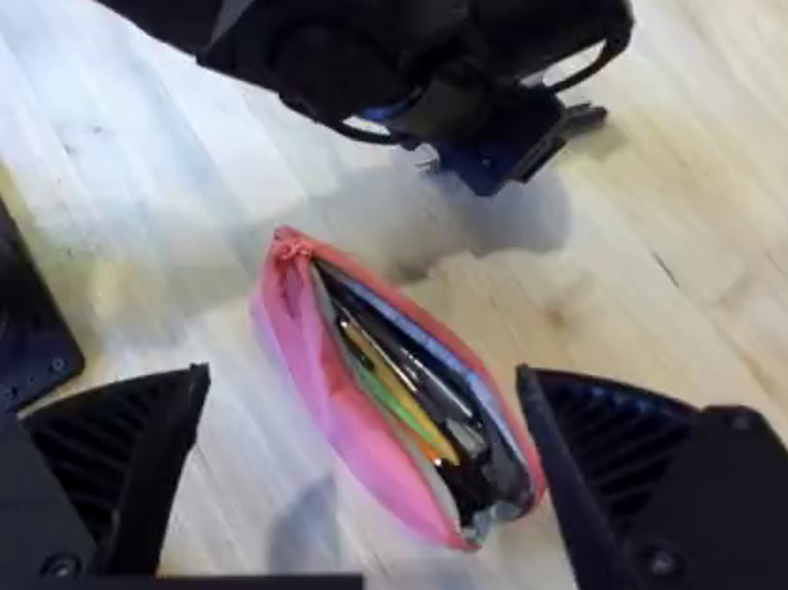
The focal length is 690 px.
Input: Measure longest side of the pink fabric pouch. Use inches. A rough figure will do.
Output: 9
